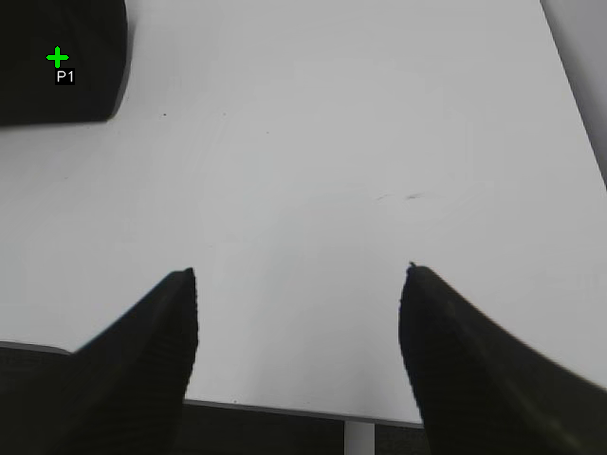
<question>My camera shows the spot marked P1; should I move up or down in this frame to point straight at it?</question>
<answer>Up.</answer>
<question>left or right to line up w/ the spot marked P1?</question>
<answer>Left.</answer>
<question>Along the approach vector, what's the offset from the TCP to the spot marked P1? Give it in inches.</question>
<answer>12.2 inches.</answer>
